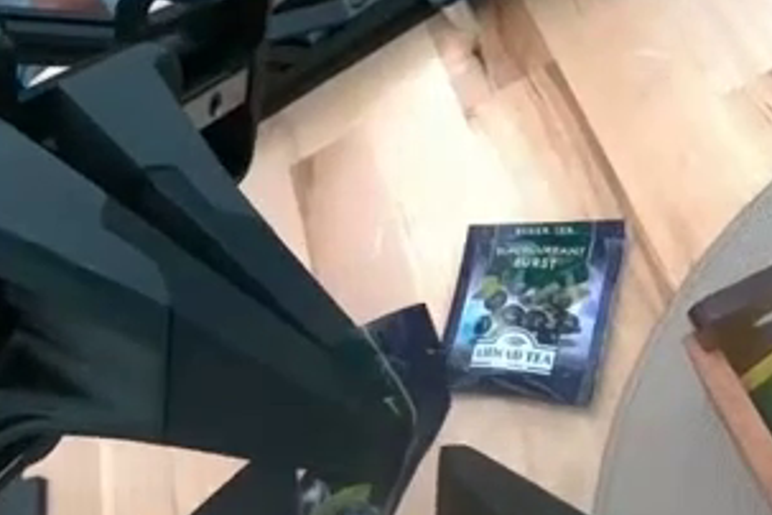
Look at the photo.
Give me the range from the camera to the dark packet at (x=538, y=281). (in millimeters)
323
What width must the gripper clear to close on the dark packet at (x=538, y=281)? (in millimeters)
62
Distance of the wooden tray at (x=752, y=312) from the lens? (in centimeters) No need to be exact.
22
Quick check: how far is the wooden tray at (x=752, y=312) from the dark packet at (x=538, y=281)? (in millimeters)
106
